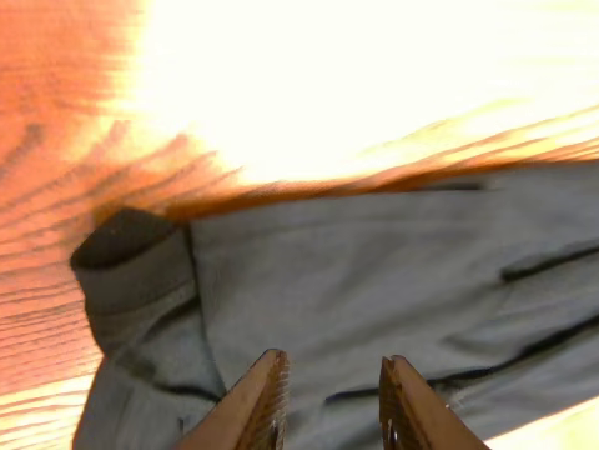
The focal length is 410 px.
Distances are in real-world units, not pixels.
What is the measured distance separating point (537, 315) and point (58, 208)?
0.31m

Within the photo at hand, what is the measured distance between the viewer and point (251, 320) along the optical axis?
19.6cm

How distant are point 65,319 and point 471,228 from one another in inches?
8.28

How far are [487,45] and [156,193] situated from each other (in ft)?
0.59

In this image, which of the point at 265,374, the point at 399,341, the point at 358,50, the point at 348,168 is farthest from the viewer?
the point at 399,341

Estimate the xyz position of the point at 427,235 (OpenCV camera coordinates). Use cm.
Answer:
(7.0, 0.6, 21.6)

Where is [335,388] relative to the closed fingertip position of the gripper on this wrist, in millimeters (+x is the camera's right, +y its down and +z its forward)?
(13, 62, 143)

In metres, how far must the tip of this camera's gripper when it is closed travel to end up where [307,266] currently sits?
0.10

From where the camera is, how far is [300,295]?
0.20m

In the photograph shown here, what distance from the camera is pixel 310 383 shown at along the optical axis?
0.23 meters

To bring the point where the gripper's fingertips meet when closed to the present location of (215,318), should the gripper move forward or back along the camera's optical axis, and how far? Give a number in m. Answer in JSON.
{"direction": "forward", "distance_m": 0.095}

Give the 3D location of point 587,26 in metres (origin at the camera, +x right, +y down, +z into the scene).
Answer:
(0.166, -0.114, 0.217)

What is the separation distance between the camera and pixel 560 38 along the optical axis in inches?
8.45

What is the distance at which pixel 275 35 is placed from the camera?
0.576 feet

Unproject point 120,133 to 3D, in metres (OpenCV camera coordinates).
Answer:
(-0.073, -0.038, 0.174)

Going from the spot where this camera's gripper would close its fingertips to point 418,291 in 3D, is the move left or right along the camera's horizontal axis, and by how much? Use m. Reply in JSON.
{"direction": "right", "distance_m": 0.060}

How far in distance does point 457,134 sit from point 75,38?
0.18m

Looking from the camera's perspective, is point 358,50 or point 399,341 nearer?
point 358,50

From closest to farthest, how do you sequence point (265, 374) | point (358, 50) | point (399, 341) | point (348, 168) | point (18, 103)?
point (265, 374) → point (18, 103) → point (358, 50) → point (348, 168) → point (399, 341)

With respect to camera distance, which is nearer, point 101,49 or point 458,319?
point 101,49

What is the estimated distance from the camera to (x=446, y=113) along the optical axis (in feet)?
0.69

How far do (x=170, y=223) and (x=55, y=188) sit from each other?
4.6 centimetres

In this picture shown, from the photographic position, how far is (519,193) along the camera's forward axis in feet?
0.75

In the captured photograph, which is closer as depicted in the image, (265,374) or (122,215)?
(265,374)

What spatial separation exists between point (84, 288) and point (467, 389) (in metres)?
0.26

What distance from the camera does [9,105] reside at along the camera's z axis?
16.0 centimetres

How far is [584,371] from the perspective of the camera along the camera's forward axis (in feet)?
1.12
